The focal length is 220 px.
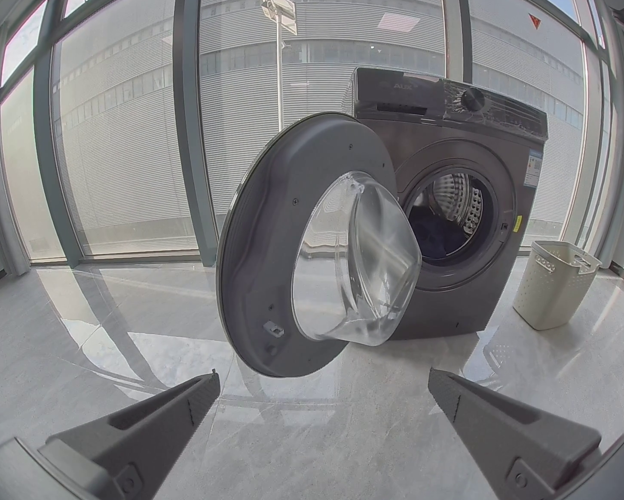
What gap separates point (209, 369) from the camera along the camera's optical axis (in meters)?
0.672

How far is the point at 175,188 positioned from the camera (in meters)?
1.266

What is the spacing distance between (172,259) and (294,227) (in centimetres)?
152.0

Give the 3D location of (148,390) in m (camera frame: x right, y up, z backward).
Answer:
(-0.558, -0.463, -0.565)

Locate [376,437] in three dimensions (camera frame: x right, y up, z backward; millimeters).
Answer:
(167, -491, -456)

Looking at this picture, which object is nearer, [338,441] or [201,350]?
[338,441]

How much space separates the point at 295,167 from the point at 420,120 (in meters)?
0.414

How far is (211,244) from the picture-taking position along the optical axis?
1345 millimetres

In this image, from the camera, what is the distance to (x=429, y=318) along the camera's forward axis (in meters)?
0.705

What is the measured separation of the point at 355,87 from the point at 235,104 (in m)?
0.941

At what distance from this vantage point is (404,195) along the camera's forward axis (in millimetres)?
539

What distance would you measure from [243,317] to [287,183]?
14.6 centimetres

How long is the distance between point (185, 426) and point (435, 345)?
88.8cm

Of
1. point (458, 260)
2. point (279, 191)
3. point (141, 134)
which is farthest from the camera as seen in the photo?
point (141, 134)

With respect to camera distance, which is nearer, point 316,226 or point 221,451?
point 316,226

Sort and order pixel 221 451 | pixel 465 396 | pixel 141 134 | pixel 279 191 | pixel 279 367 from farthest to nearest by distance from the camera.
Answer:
pixel 141 134 → pixel 221 451 → pixel 279 367 → pixel 279 191 → pixel 465 396

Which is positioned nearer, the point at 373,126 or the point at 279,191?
the point at 279,191

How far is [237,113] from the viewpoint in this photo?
3.621ft

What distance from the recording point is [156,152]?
1.162 meters

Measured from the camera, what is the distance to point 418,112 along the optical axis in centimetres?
44.1

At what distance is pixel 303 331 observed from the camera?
30.9 cm

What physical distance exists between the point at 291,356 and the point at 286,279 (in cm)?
12.8

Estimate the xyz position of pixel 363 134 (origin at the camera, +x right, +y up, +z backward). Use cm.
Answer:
(7.5, 17.2, -30.7)
